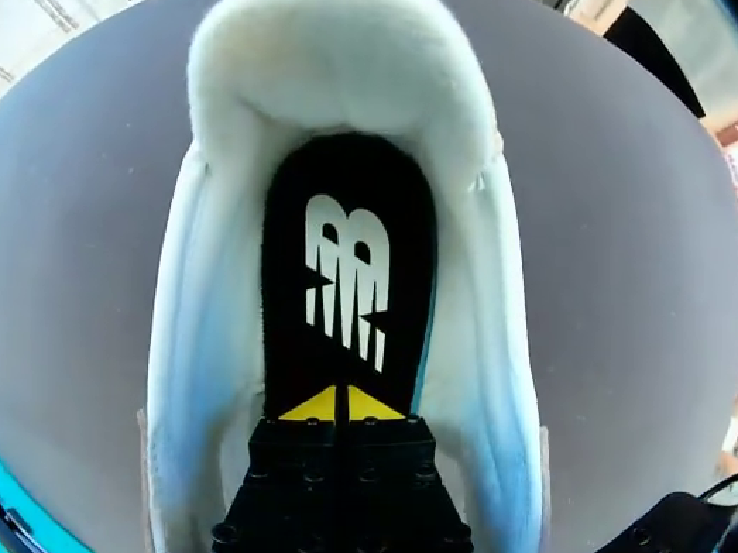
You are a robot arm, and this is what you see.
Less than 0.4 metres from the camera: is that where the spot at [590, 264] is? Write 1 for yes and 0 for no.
1
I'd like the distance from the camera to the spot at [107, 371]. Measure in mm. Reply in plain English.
Looking through the camera, the spot at [107, 371] is about 126 millimetres away.
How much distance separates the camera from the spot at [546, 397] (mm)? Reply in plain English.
In this image, the depth of the spot at [546, 397] is roughly 140 millimetres.
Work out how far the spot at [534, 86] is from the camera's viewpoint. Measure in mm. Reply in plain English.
The estimated depth of the spot at [534, 86] from the camera is 162 millimetres.
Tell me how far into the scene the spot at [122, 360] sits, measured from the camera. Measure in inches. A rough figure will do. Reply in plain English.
Along the camera's viewing axis, the spot at [122, 360] is 5 inches out.
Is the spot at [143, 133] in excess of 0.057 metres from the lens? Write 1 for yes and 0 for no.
1
